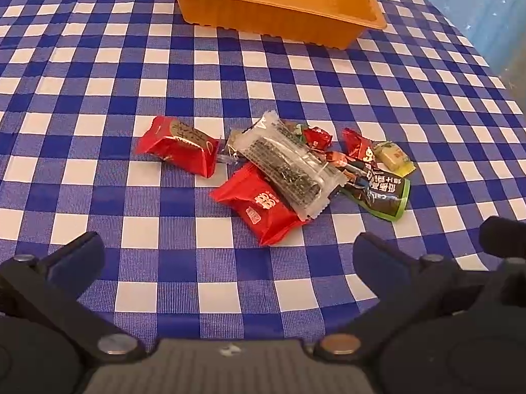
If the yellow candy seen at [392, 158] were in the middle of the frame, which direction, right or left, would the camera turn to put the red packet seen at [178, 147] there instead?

Left.

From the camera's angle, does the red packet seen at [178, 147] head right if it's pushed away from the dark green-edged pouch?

No.

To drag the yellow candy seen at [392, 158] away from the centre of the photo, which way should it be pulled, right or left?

Right.

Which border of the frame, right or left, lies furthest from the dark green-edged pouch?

Left.

